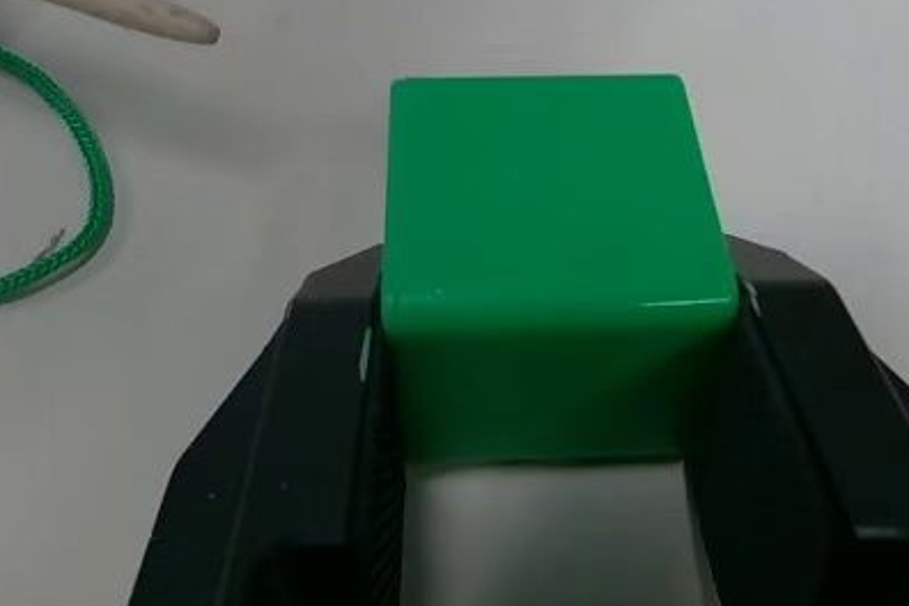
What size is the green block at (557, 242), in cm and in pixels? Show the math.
True size ≈ 3.7 cm
Opposite edges: (555, 80), (561, 461)
Size in the image = √((561 - 555)² + (461 - 80)²) = 381 px
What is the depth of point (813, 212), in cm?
10.4
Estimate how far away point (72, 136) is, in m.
0.118
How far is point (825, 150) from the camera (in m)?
0.109
